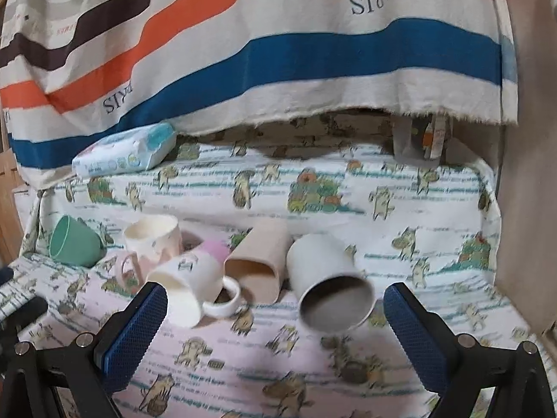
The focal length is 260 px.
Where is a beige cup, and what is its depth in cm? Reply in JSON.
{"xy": [267, 242], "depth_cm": 33.3}
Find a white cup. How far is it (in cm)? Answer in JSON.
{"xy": [336, 298], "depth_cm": 30.1}
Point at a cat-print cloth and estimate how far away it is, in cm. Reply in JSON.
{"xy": [248, 393], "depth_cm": 19.3}
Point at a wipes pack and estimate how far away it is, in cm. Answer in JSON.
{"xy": [137, 150], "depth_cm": 37.7}
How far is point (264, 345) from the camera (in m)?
0.251
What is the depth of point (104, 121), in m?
0.463
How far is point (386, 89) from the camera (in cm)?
30.3
